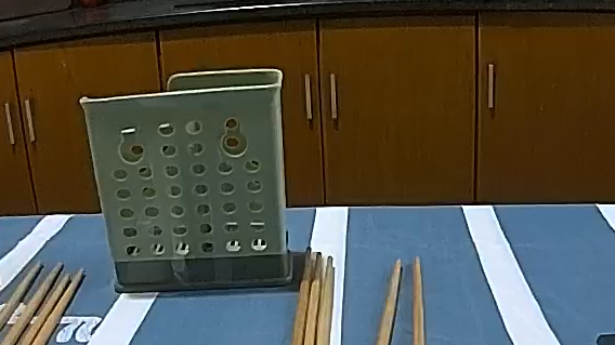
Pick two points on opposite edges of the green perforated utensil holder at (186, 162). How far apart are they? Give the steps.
Physical size ≈ 12.9 cm
Edges: (97, 187), (283, 176)
Apparent size = √((283 − 97)² + (187 − 176)²) = 186 px
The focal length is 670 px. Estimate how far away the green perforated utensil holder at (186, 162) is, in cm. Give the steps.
Depth = focal length × physical size ÷ apparent size = 670 × 12.9 ÷ 186 = 46.5 cm
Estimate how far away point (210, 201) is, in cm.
44.8
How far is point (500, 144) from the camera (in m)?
1.615
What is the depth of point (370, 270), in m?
0.489
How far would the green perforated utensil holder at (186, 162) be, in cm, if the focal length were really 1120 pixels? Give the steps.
Depth = focal length × physical size ÷ apparent size = 1120 × 12.9 ÷ 186 = 77.7 cm
